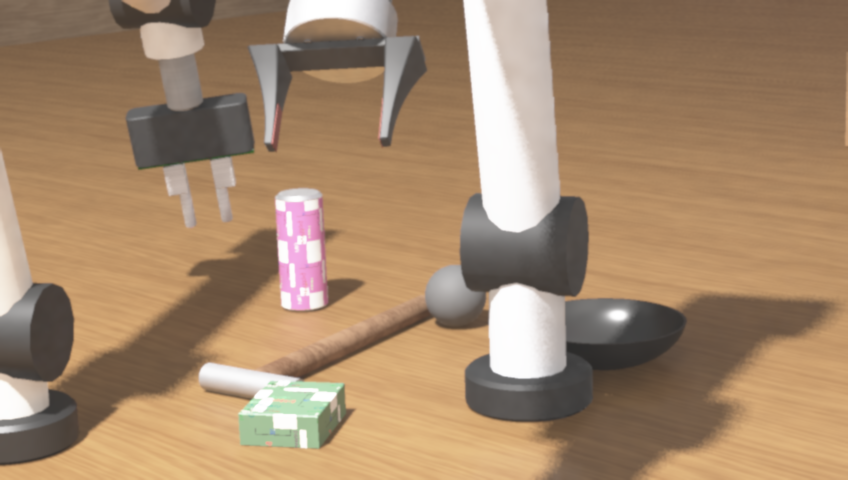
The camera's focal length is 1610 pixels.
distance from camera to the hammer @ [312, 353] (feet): 5.2
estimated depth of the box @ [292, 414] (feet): 4.6
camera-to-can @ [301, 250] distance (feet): 5.9
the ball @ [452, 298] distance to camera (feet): 5.6
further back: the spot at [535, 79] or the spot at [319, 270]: spot at [319, 270]
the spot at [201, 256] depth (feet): 6.9
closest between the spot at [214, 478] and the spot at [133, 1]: spot at [214, 478]
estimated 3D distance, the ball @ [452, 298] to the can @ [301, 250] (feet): 0.6
